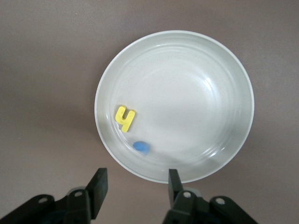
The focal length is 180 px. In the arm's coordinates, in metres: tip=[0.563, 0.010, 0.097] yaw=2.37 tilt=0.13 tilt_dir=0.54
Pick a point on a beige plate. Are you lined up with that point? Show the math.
Beige plate: pixel (196, 102)
Going straight down, the gripper lands at: (144, 138)
Error right in the picture ≈ 0.071 m
Error up in the picture ≈ 0.052 m
Picture right, in the arm's axes = (cos(yaw), sin(yaw)) = (cos(2.37), sin(2.37)) = (-0.717, 0.697)
Picture up, in the arm's axes = (-sin(yaw), cos(yaw)) = (-0.697, -0.717)
Move = error right × picture right + error up × picture up = 0.071 × (-0.717, 0.697) + 0.052 × (-0.697, -0.717) = (-0.087, 0.012) m
New position = tip + move = (0.563, 0.010) + (-0.087, 0.012) = (0.476, 0.022) m
Distance to move = √((-0.087)² + 0.012²) = 0.088 m
Lined up (within 0.02 m)? 0.088 ≥ 0.02, so no
